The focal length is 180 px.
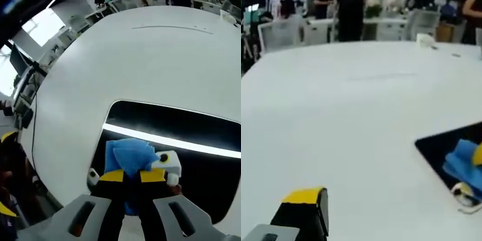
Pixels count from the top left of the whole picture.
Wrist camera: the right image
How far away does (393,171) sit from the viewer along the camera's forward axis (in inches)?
10.80

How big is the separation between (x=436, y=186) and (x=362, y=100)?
0.29 meters

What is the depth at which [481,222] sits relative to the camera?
0.576 ft

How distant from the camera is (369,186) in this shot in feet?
0.83

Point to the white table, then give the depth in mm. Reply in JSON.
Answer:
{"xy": [348, 113], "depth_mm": 415}

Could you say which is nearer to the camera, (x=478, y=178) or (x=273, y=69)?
(x=478, y=178)

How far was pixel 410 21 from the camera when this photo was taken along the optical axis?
2.30m

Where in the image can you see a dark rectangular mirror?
(445,147)

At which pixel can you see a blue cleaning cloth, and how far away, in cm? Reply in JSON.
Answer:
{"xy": [479, 168], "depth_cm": 22.4}

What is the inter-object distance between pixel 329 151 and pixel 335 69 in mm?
426

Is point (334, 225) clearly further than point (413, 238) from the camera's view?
Yes

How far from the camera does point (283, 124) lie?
15.48 inches

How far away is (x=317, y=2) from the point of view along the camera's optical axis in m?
3.60

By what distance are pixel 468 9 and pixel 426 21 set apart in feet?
4.40

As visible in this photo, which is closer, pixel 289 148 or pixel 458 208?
pixel 458 208

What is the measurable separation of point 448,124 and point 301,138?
0.31m

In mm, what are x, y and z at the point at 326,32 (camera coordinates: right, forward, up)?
(-641, 2643, 1325)

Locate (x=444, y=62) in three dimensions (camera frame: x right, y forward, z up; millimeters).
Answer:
(374, 761, 271)

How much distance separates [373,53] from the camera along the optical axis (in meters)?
0.87

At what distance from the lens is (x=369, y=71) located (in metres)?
0.64
